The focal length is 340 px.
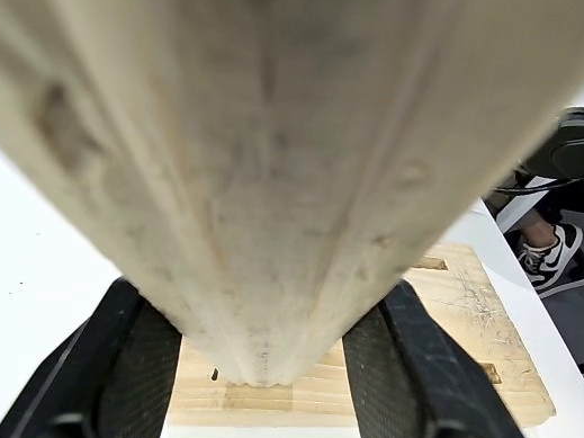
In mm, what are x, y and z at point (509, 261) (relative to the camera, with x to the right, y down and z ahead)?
(222, 45, 366)

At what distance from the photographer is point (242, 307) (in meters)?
0.063

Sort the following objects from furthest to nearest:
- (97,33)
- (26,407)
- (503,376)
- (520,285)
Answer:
(520,285), (503,376), (26,407), (97,33)

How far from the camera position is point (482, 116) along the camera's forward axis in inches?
1.47

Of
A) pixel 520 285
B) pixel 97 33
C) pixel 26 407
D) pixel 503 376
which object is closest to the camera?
pixel 97 33

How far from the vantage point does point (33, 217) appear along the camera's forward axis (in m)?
0.253

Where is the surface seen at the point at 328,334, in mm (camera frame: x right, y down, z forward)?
(8, 26, 77)

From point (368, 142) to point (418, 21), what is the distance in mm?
12

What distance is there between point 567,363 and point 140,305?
367 mm

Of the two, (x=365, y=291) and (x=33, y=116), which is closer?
(x=33, y=116)

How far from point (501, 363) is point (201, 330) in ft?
0.667

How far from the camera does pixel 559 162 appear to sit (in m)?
0.260

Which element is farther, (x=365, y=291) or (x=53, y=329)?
(x=53, y=329)

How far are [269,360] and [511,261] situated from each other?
0.363 meters

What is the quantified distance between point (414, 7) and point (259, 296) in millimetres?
47

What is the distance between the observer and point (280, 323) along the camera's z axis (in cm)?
6.9

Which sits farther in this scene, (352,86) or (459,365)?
(459,365)

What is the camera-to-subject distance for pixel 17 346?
0.193 meters

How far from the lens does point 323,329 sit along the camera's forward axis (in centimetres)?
7.4

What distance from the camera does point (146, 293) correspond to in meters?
0.063

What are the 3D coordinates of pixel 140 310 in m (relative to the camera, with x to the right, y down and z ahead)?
(-0.029, 0.017, 0.062)

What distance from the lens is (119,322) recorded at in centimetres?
6.0
